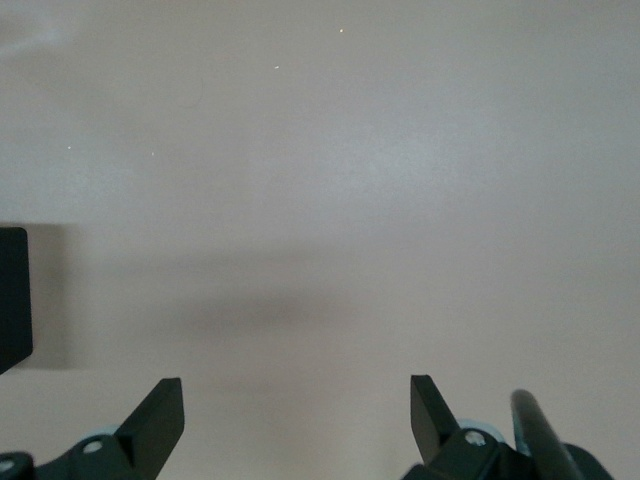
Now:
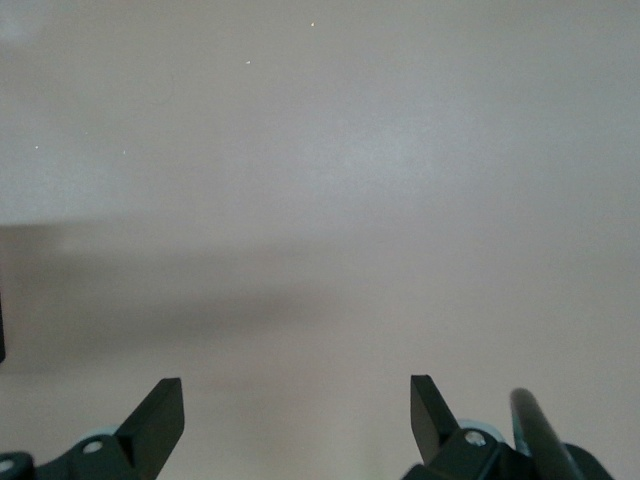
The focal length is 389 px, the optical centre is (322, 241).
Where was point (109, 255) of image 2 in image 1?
[135, 254]
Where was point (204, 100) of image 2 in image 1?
[232, 104]
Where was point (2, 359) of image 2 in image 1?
[28, 355]
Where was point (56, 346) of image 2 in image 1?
[81, 342]
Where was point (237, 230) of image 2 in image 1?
[261, 233]
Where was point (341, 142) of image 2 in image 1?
[367, 148]
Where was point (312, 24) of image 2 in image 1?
[341, 30]
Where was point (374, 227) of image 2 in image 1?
[398, 233]
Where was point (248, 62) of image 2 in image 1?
[277, 67]
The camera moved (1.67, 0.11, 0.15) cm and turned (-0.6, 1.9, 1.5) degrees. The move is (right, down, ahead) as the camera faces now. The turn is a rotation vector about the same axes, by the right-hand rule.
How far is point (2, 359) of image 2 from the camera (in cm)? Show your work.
Match in image 1: (28, 355)
Lens distortion: small
Corrected for the turn = (28, 355) rotated by (0.6, -1.9, -1.5) degrees = (11, 361)
Disparity in x = 11 − 2 = 9 px, too small to triangulate
Depth ≈ 64.5 cm
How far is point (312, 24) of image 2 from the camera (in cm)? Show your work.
Match in image 1: (341, 30)
Lens distortion: small
Corrected for the turn = (341, 30) rotated by (0.6, -1.9, -1.5) degrees = (323, 25)
Disparity in x = 323 − 312 = 11 px
Pixels from centre = 323 − 322 = 1 px
Depth = (focal length × move right − pixels from centre × move ahead) / disparity = (389 × 1.67 − 1 × 0.15) / 11 = (649.63 − 0.15) / 11 = 649.48 / 11 = 59.0 cm
